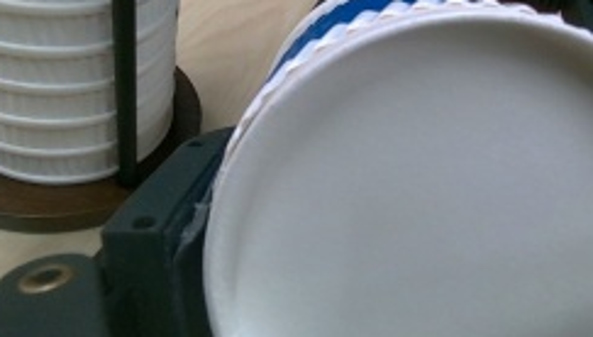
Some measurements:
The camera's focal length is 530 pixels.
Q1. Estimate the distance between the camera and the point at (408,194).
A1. 6.9 cm.

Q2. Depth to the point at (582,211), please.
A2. 6.7 cm.

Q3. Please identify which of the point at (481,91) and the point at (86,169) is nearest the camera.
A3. The point at (481,91).

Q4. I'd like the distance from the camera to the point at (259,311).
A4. 7.6 cm.

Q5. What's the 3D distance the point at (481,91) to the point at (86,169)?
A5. 17.2 cm.

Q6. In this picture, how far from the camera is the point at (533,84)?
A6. 6.3 cm.

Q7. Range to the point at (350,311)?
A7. 7.4 cm.

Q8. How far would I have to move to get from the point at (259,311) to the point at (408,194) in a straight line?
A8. 2.6 cm.

